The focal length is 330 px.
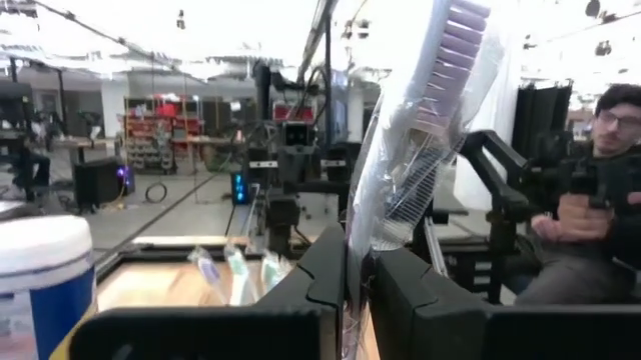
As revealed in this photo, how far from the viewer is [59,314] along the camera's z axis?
34.7cm

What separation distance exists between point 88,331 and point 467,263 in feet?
2.93

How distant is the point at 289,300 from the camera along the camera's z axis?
0.197ft

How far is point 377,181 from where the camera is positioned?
0.08 metres

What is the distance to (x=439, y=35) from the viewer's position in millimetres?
74

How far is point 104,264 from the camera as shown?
706 millimetres

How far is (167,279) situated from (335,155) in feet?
1.44

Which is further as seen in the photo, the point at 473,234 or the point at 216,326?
the point at 473,234

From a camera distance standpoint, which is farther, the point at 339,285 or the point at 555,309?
the point at 339,285

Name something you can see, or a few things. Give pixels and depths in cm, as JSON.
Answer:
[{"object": "wrapped toothbrush", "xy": [440, 110], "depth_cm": 7.9}]

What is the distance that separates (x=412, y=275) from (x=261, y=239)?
759 mm

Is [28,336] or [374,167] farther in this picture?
[28,336]

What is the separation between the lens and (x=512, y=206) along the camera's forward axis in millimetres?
813

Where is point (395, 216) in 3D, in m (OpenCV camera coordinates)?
(0.019, 0.009, 0.085)

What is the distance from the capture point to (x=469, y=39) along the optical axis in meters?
0.07

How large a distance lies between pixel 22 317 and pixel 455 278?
31.93 inches

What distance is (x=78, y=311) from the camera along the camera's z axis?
1.196 ft

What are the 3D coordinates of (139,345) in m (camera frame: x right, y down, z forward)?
(-0.021, 0.018, 0.036)
